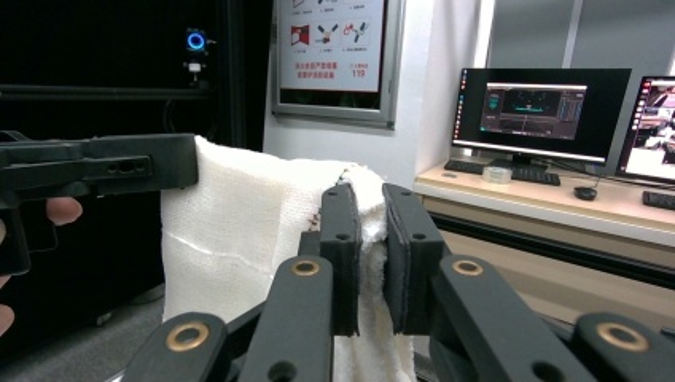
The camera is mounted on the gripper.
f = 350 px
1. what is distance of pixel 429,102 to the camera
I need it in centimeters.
About 132.4 cm.
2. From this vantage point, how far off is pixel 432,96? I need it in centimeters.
About 133.0 cm.
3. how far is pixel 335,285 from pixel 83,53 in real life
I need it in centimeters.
About 136.7 cm.
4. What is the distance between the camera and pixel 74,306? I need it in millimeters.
About 1441 mm.
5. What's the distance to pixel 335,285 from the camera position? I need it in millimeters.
About 77 mm.
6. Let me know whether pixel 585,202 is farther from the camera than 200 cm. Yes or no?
No.
